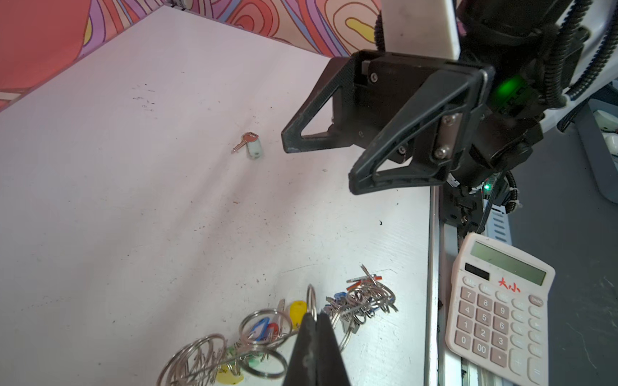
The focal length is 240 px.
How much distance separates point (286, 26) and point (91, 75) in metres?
0.448

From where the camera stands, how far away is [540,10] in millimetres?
162

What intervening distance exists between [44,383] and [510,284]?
21.01 inches

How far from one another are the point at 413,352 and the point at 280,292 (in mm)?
176

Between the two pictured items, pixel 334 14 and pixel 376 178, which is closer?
pixel 376 178

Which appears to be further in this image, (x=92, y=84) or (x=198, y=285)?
(x=92, y=84)

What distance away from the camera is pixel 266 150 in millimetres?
422

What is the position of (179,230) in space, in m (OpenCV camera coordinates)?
(-0.176, 0.048, 0.334)

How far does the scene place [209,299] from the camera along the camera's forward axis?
29.5cm

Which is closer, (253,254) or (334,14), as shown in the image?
(253,254)

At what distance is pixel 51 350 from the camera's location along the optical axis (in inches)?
10.09

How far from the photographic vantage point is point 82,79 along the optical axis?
18.11 inches

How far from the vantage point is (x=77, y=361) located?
9.99 inches

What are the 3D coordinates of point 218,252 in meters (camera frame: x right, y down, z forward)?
(-0.119, 0.074, 0.324)

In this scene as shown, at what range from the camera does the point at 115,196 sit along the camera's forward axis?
1.145ft

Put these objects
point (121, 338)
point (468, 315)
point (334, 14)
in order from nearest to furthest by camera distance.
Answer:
point (121, 338) → point (468, 315) → point (334, 14)

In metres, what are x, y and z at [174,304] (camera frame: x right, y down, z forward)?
(-0.158, 0.123, 0.289)

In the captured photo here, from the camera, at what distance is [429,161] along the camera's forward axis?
15.6cm

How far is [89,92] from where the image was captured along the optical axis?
44.7cm

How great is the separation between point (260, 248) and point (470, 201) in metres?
0.347

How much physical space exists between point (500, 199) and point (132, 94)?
69.3 cm

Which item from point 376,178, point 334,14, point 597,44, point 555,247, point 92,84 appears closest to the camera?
point 376,178

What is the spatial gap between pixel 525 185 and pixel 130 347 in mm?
654
